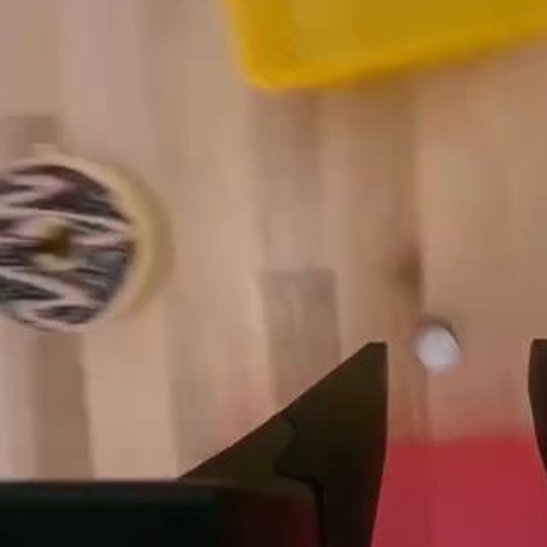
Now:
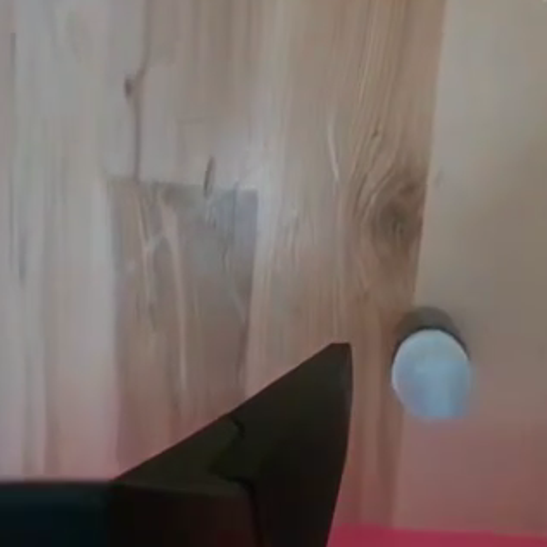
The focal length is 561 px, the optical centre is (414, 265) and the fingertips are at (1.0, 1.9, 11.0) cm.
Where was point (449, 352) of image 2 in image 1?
[443, 337]
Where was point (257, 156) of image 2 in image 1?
[332, 251]
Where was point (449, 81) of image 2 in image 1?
[426, 196]
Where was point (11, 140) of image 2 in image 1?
[203, 262]
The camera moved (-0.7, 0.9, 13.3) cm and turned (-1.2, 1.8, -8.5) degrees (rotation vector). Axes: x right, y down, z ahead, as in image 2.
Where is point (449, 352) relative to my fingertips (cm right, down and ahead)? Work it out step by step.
In image 1: (443, 337)
Lens distortion: small
With the camera's turn undone = (443, 337) rotated by (1.2, -1.8, 8.5) degrees = (415, 327)
Disparity in x = 415 - 449 = -34 px
Pixels from centre = 415 - 414 = 1 px
Depth = (focal length * move right - pixels from centre * move ahead) / disparity = (561 * (-0.7) - 1 * 13.3) / (-34) = (-392.7 - 13.3) / (-34) = -406 / (-34) = 11.9 cm
Right of the camera = (x - centre x) * depth / focal length = (449 - 414) * 11.9 / 561 = 0.7 cm
Down from the camera = (y - centre y) * depth / focal length = (352 - 265) * 11.9 / 561 = 1.8 cm
Offset = (right, down, depth) - fingertips = (0.7, 1.8, 11.9) - (1.0, 1.9, 11.0) = (-0.3, -0.1, 0.9) cm
Would the fingertips close on that exact spot? maybe
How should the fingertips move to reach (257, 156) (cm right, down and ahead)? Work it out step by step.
In image 1: (332, 251)
Lens distortion: small
With the camera's turn undone = (332, 251) rotated by (1.2, -1.8, 8.5) degrees = (318, 226)
Disparity in y = 226 - 156 = 70 px
Pixels from centre = 226 - 265 = -39 px
Depth = (focal length * move down - pixels from centre * move ahead) / disparity = (561 * 0.9 - (-39) * 13.3) / 70 = (504.9 - (-518.7)) / 70 = 1023.6 / 70 = 14.6 cm
Right of the camera = (x - centre x) * depth / focal length = (257 - 414) * 14.6 / 561 = -4.1 cm
Down from the camera = (y - centre y) * depth / focal length = (156 - 265) * 14.6 / 561 = -2.8 cm
Offset = (right, down, depth) - fingertips = (-4.1, -2.8, 14.6) - (1.0, 1.9, 11.0) = (-5.1, -4.7, 3.6) cm
Would the fingertips close on that exact spot? no
